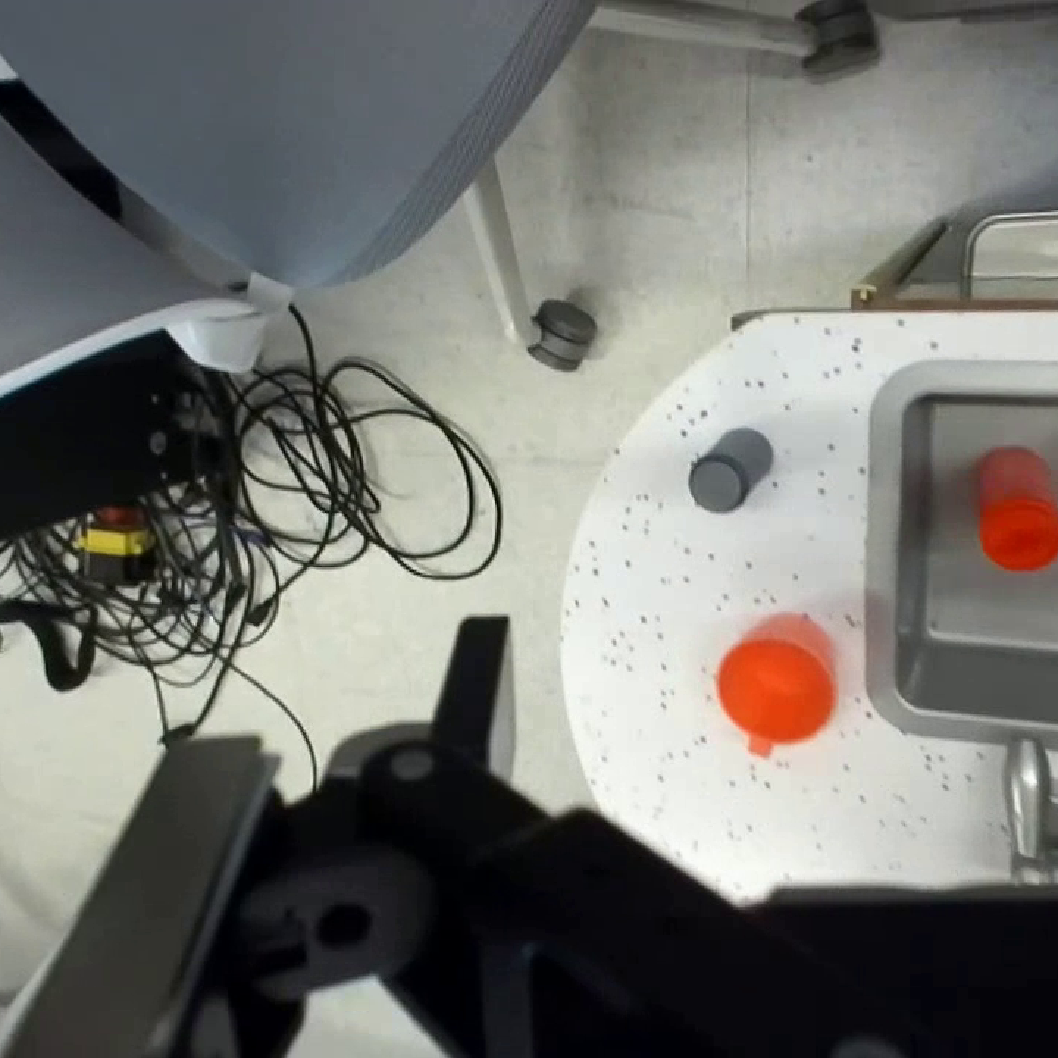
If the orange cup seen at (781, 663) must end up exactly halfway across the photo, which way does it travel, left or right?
left
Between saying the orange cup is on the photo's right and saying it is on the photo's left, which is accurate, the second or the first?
the first
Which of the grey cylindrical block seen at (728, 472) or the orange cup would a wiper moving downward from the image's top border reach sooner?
the grey cylindrical block
